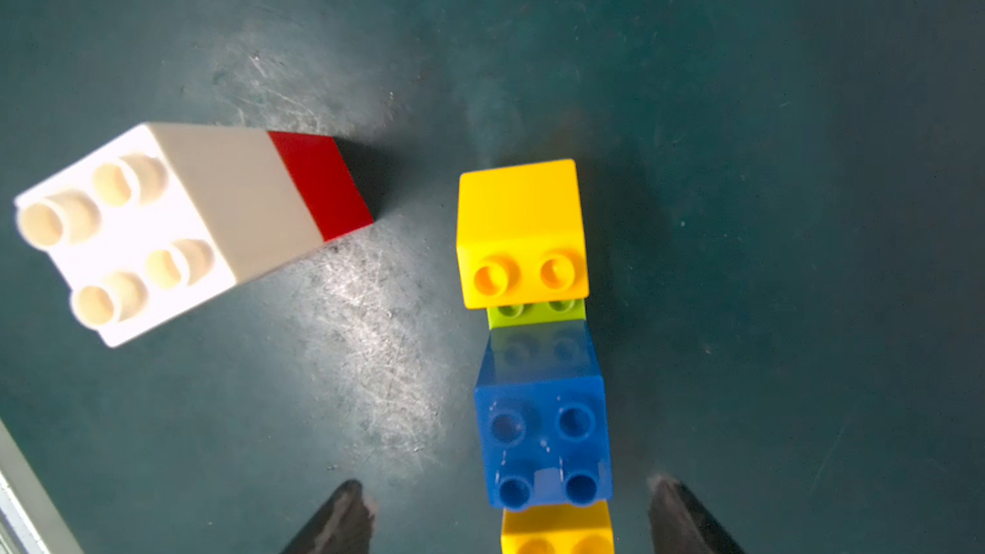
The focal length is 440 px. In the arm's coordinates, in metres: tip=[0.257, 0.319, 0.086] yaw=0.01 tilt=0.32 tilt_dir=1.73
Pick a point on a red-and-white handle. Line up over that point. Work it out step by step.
Red-and-white handle: pixel (201, 211)
Going straight down, the gripper lands at: (514, 486)
Error right in the image ≈ -0.059 m
Error up in the image ≈ 0.060 m
Image right, in the arm's axes = (cos(yaw), sin(yaw)) = (cos(0.01), sin(0.01)) = (1.000, 0.010)
Image up, in the arm's axes = (-sin(yaw), cos(yaw)) = (-0.010, 1.000)
Move = error right × image right + error up × image up = -0.059 × (1.000, 0.010) + 0.060 × (-0.010, 1.000) = (-0.060, 0.059) m
New position = tip + move = (0.257, 0.319) + (-0.060, 0.059) = (0.197, 0.378) m
Length of the move = √((-0.060)² + 0.059²) = 0.084 m
Already lined up (within 0.02 m)? 0.084 ≥ 0.02, so no
